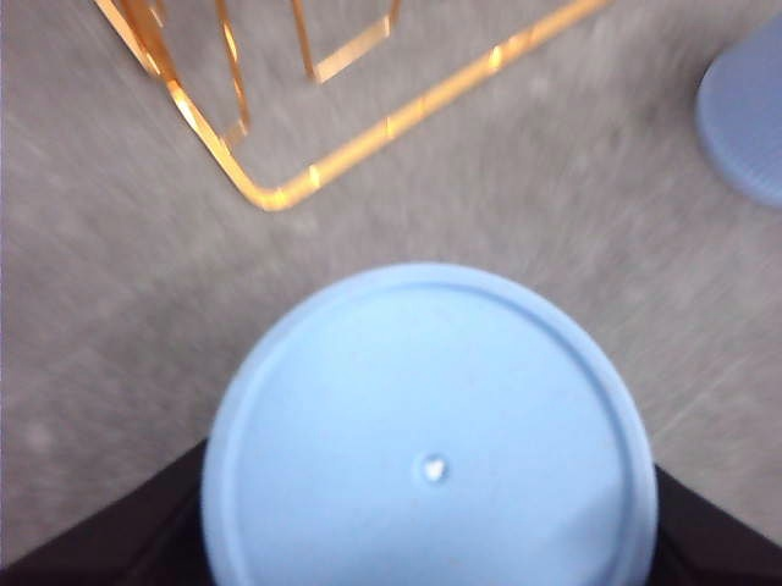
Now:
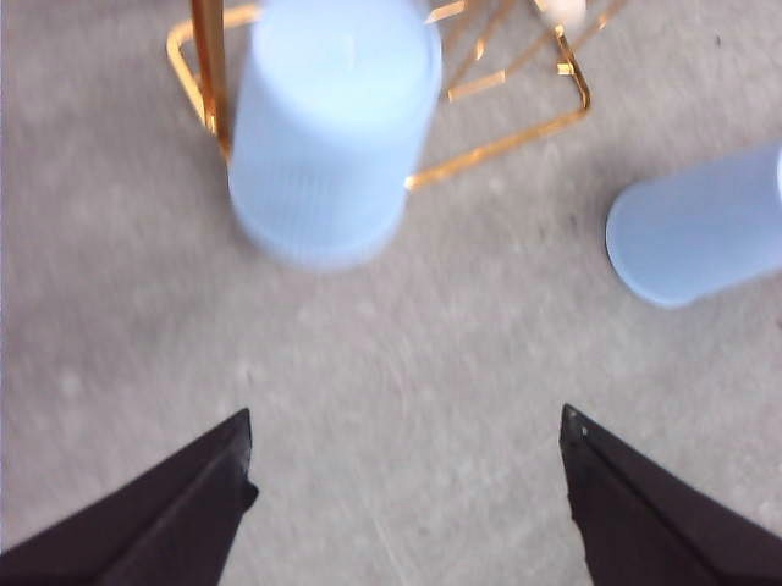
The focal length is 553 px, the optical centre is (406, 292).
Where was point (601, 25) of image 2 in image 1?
out of view
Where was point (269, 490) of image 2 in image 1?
hidden
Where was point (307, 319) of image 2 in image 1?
hidden
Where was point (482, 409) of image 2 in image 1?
hidden
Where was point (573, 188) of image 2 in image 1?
[644, 72]
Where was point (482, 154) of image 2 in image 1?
[513, 49]
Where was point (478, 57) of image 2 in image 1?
out of view
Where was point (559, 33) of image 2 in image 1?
out of view
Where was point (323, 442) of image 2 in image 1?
hidden
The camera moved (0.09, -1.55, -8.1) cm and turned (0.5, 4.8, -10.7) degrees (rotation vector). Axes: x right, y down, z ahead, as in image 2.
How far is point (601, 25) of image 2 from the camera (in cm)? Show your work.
Same point in image 1: out of view, so can't triangulate
Depth by eye ≈ 38.5 cm
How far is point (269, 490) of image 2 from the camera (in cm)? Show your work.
Same point in image 1: hidden, so can't triangulate
Depth by eye ≈ 27.7 cm
